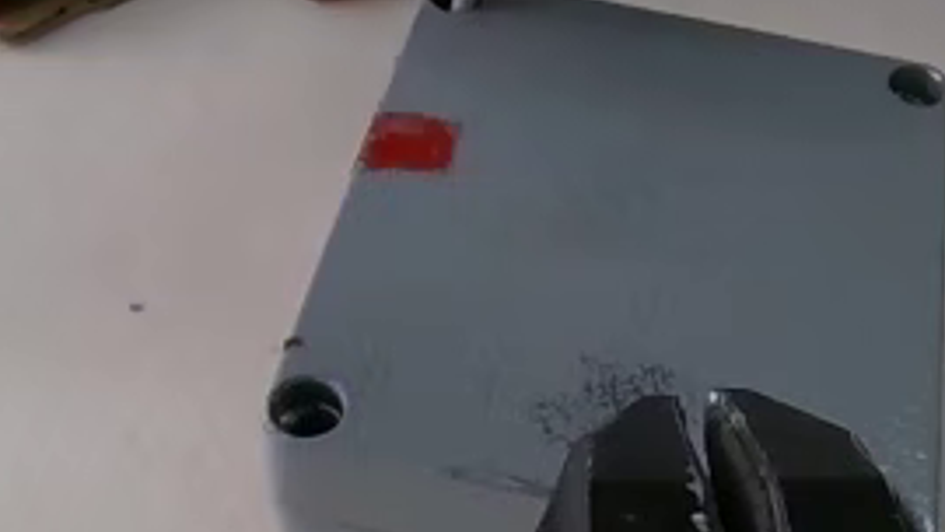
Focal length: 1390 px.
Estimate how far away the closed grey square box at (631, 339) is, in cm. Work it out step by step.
True size: about 7.2 cm
Endpoints: (295, 329), (942, 350)
Size in pixels = sqrt((942 - 295)^2 + (350 - 329)^2) = 647 px
Depth = focal length * true size / size in pixels = 1390 * 7.2 / 647 = 15.5 cm
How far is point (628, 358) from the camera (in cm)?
15.1
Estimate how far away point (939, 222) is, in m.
0.165
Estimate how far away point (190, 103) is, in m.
0.246
